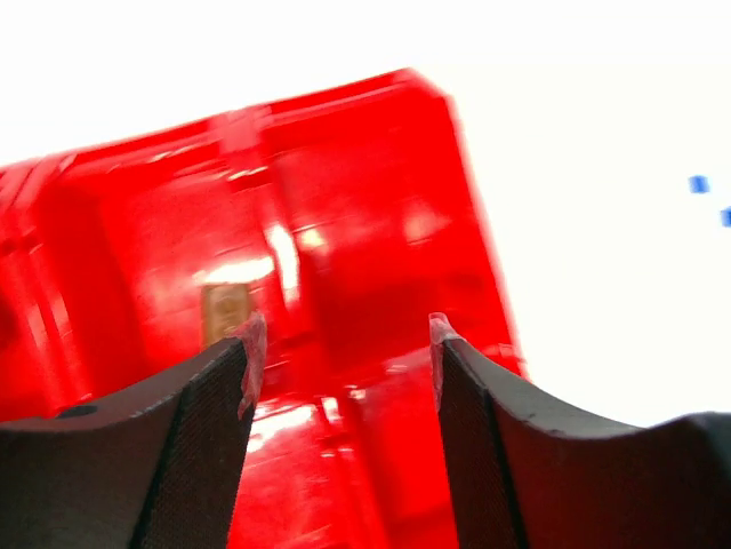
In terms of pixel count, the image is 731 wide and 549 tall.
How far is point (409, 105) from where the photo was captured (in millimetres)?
292

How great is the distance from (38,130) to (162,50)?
3.87 inches

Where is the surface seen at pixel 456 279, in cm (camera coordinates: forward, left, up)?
(30.5, -6.3, -0.2)

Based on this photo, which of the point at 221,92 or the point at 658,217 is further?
the point at 658,217

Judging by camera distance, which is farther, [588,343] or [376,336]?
[588,343]

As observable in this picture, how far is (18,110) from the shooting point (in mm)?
292

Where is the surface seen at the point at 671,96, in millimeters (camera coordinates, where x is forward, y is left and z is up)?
(351, -244, 143)

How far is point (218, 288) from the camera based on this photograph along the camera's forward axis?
0.304 m

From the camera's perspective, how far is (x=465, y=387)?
4.04 inches

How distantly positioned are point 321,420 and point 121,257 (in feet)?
0.572

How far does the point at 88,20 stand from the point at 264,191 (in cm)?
18.9

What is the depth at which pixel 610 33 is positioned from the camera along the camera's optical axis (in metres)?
0.341

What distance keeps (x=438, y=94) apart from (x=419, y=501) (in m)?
0.291

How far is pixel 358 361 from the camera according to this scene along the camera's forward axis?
25.7 cm

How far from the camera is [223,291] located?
304mm

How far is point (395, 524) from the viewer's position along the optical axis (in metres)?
0.333

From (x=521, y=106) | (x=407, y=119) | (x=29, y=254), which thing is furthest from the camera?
(x=521, y=106)

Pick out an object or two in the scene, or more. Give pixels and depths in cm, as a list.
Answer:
- red compartment wall (377, 219): 32.4 cm
